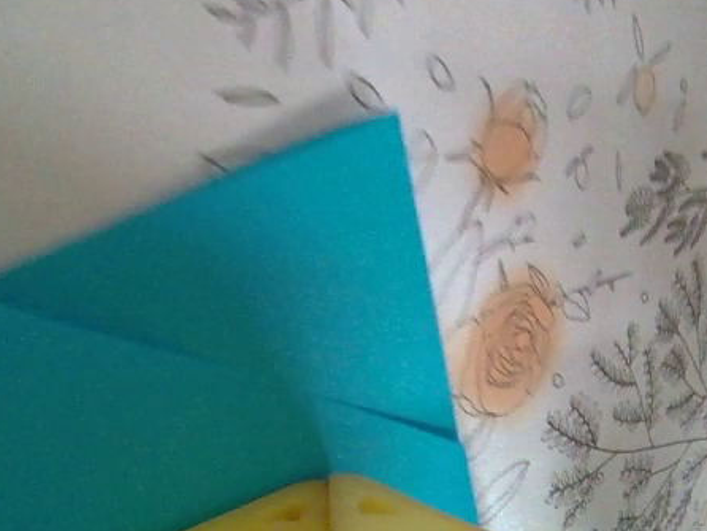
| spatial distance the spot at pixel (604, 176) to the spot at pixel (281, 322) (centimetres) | 8.4 |
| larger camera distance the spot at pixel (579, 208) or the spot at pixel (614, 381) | spot at pixel (614, 381) |
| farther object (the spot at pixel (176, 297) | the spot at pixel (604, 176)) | spot at pixel (604, 176) |
